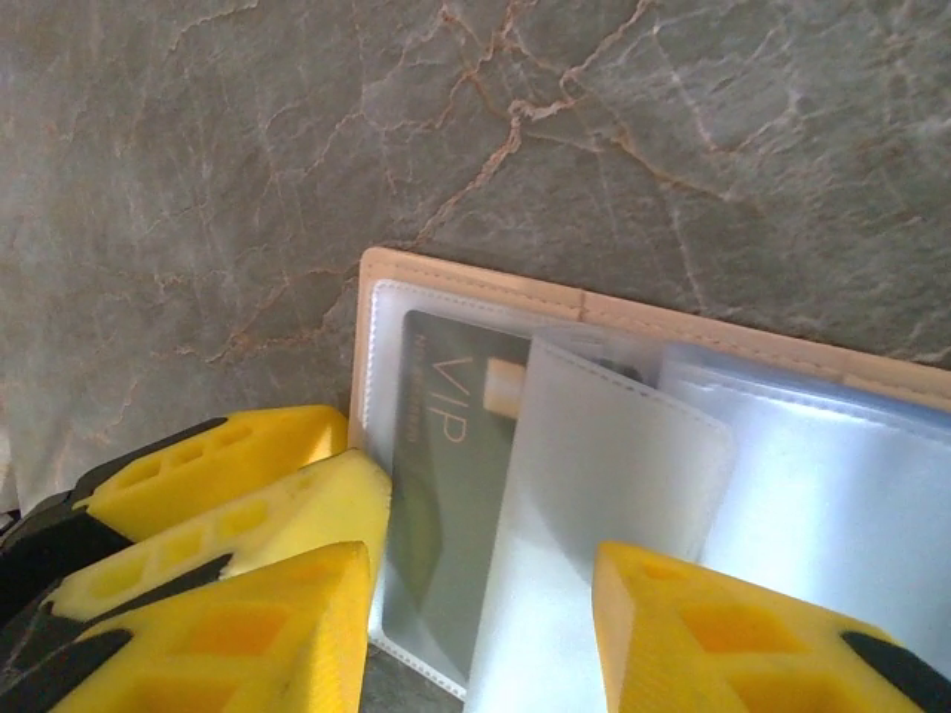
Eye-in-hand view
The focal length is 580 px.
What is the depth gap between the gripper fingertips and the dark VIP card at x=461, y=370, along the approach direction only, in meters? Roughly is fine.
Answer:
0.04 m
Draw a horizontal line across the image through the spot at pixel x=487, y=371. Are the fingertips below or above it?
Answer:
below
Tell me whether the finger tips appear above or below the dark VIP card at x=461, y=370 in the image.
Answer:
below
